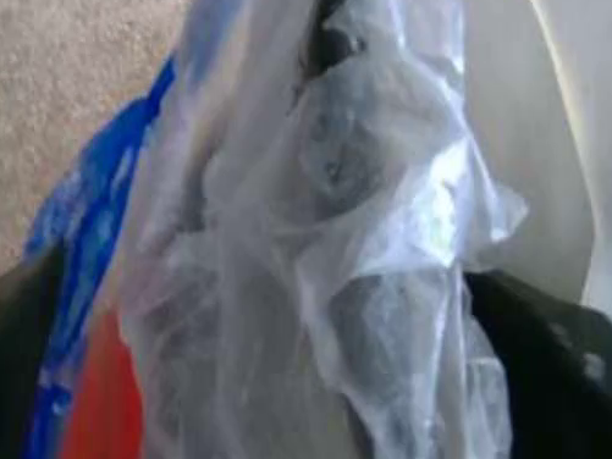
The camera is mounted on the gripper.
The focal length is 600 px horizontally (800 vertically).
Operator: From the camera, how far is point (54,106)? Give it in millimeters.
Robot: 352
Operator: distance from camera to point (42,31)? Give it in millimeters.
Robot: 366
Operator: Can you see whether point (128,26) or point (15,111) is farther from the camera?
Robot: point (128,26)
Operator: How far is it from point (15,111) over to point (128,26)? Give it in millimeters.
Robot: 107
